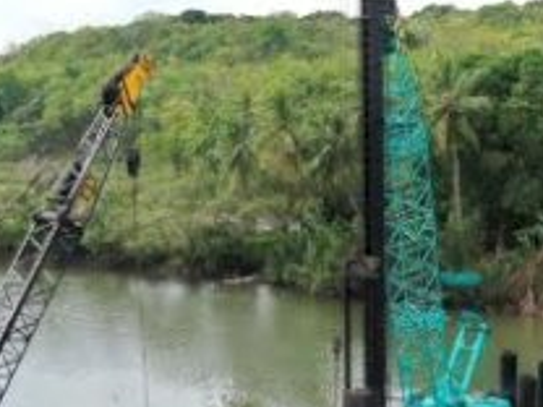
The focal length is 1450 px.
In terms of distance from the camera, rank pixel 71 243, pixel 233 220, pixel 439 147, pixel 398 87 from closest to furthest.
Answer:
pixel 71 243 < pixel 398 87 < pixel 439 147 < pixel 233 220

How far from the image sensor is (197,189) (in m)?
65.8

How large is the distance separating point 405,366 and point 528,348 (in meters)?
14.6

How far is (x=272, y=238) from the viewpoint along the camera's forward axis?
6096 centimetres

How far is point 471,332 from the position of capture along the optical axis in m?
45.2

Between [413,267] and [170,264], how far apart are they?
3673 cm

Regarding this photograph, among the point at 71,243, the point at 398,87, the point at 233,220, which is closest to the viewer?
the point at 71,243

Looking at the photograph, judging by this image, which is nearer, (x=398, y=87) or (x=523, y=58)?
(x=398, y=87)

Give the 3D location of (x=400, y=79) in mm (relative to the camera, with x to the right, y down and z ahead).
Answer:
(2481, -2373, 27960)

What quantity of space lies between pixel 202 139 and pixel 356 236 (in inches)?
622

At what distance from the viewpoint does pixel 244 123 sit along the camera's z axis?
203 feet

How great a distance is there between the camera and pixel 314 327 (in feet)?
159

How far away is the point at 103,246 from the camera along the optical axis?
223 ft

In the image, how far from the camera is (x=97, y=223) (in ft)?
225

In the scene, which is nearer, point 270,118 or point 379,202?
point 379,202

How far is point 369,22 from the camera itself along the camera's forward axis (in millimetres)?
25062

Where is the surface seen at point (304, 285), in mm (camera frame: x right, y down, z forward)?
(1294, 3248, 57335)

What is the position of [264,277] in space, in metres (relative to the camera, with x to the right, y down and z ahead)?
(-0.27, 3.11, 60.71)

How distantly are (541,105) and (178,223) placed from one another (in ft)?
59.1

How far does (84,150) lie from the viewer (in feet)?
74.5

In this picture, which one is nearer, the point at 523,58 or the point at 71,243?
the point at 71,243

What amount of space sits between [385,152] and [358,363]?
16315mm

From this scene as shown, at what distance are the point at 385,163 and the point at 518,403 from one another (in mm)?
8404
